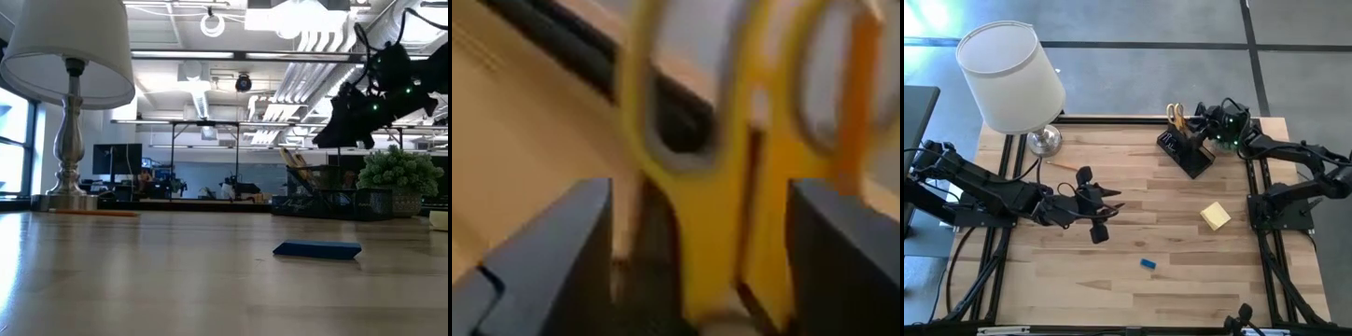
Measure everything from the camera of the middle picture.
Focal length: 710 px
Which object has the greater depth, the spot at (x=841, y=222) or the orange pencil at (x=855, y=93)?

The orange pencil at (x=855, y=93)

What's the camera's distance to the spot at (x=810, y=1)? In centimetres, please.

16.4 centimetres

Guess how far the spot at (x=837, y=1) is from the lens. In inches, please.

6.5 inches

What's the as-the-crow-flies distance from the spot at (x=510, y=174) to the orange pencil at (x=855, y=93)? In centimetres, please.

19.5 centimetres

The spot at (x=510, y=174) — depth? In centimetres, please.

32.0 centimetres

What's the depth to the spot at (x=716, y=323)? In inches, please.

7.0 inches

